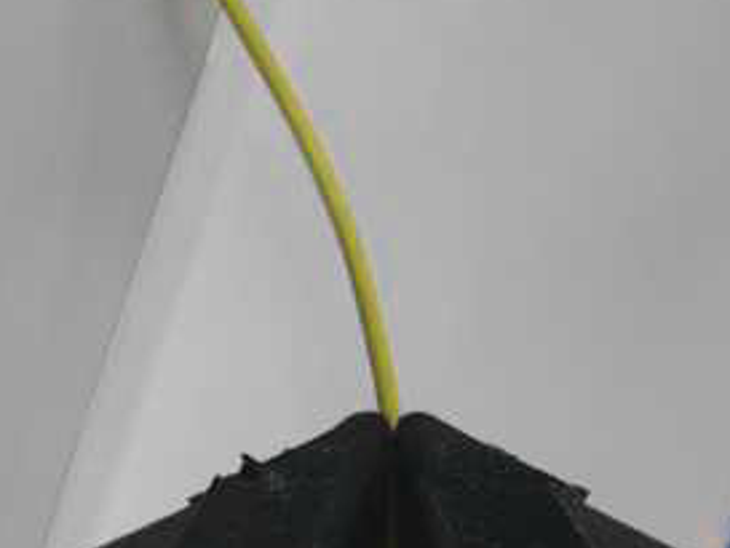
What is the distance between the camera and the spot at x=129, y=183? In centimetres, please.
18.4 cm

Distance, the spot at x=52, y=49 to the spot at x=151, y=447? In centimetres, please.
5.6 cm

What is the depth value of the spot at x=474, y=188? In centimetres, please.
21.3 cm

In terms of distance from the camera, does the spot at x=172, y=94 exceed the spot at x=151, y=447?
No

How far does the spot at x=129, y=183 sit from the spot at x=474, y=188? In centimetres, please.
4.8 cm

